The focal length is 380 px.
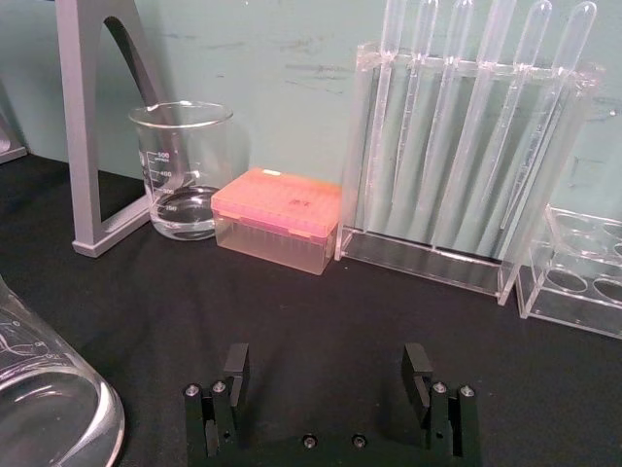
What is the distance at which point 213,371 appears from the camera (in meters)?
0.25

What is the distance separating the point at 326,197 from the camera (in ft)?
1.20

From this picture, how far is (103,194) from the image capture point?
0.46 m

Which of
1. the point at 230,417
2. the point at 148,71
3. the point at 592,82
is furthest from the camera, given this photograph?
the point at 148,71

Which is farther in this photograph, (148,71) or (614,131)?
(148,71)

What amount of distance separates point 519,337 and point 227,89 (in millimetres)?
354

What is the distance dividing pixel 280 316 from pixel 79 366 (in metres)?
0.14

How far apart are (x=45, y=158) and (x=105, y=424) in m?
0.49

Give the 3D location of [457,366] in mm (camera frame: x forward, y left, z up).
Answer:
(265, -104, -92)

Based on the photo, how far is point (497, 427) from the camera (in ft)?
0.74

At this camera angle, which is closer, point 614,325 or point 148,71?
point 614,325

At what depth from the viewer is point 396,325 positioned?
0.30m

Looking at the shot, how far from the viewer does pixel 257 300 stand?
0.32 m

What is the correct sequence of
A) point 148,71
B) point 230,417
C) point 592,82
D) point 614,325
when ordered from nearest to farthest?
1. point 230,417
2. point 592,82
3. point 614,325
4. point 148,71

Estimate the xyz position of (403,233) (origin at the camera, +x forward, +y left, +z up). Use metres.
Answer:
(0.405, -0.101, 0.000)

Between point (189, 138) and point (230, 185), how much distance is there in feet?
0.21

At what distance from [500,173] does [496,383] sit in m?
0.18

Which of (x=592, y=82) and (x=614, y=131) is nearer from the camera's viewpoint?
(x=592, y=82)

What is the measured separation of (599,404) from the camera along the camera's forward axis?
244 millimetres

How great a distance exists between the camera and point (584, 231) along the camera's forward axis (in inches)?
12.37

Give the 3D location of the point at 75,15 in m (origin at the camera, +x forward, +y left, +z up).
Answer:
(0.285, 0.175, 0.164)

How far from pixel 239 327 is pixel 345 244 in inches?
5.63

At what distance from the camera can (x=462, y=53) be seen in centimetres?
29.7
